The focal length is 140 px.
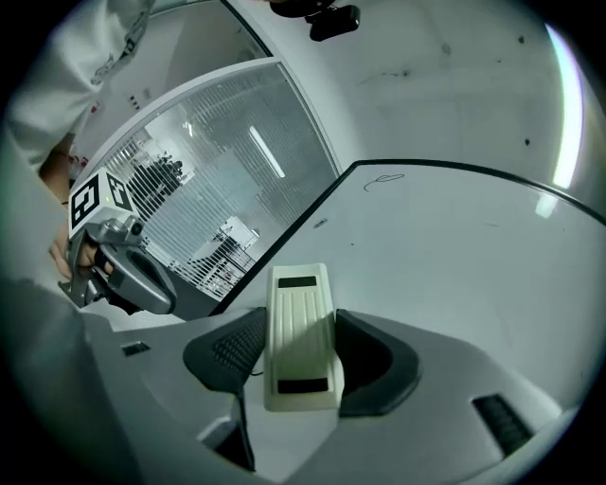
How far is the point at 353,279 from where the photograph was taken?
0.133 meters

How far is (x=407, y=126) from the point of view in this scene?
1.251 meters

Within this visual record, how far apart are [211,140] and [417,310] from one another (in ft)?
3.189

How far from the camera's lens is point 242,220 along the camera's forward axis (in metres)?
0.828

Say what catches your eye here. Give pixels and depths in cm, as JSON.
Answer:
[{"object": "eraser", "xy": [300, 332], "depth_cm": 9.0}]

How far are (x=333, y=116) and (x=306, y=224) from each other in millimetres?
1325

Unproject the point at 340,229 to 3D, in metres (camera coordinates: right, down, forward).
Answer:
(0.051, -0.012, 0.189)

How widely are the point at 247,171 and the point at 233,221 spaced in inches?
11.96

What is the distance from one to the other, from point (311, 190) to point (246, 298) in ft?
3.300

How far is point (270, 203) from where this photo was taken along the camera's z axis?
2.961 ft

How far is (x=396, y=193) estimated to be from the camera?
18.5 cm

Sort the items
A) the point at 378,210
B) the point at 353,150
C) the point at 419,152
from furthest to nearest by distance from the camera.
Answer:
the point at 419,152, the point at 353,150, the point at 378,210

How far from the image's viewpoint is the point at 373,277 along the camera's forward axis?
0.125 meters

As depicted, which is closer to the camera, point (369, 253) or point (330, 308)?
point (330, 308)

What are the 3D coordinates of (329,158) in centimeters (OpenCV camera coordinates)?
(22.0, -66.3, 108.8)

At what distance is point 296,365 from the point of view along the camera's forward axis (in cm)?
7.5

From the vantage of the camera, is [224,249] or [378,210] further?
[224,249]

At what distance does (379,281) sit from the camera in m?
0.120
